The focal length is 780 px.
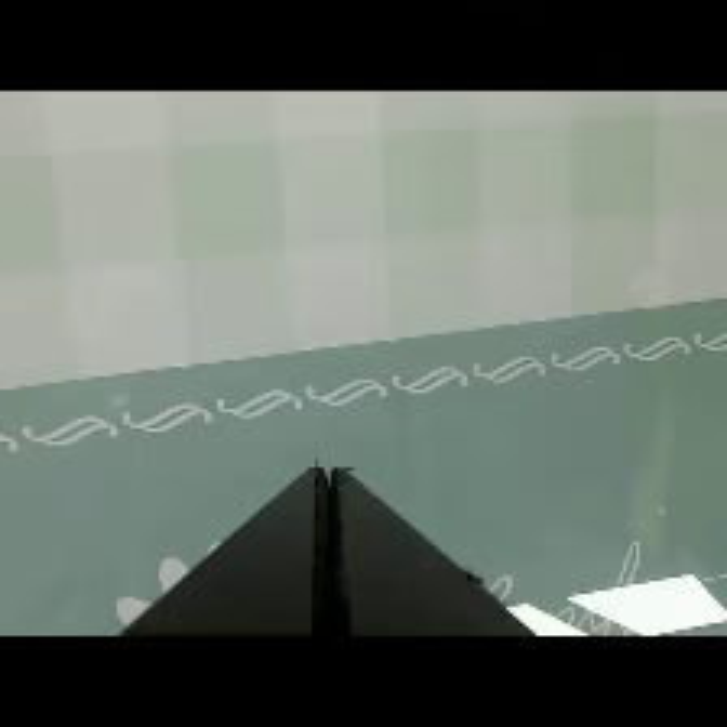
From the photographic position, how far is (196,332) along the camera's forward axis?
0.946 feet

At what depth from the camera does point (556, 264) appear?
31.9cm

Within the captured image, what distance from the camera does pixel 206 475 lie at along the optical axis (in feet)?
0.980

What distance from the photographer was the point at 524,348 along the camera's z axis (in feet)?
1.057

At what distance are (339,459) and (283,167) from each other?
114 millimetres

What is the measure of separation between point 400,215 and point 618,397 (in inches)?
4.95

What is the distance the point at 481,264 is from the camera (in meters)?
0.311

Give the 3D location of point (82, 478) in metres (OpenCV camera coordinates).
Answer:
(-0.094, 0.038, 0.287)

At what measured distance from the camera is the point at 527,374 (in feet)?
1.065

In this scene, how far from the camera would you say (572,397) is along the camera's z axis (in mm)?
332

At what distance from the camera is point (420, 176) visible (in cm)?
29.9

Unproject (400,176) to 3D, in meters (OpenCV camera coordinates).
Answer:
(0.024, -0.076, 0.297)

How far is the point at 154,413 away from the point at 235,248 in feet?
0.224

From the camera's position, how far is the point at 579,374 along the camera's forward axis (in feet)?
1.084

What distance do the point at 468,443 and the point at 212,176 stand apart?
0.147 metres

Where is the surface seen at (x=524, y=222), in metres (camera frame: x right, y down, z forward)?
(0.074, -0.062, 0.312)

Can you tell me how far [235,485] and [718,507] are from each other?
0.224m

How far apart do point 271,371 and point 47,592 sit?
0.118m
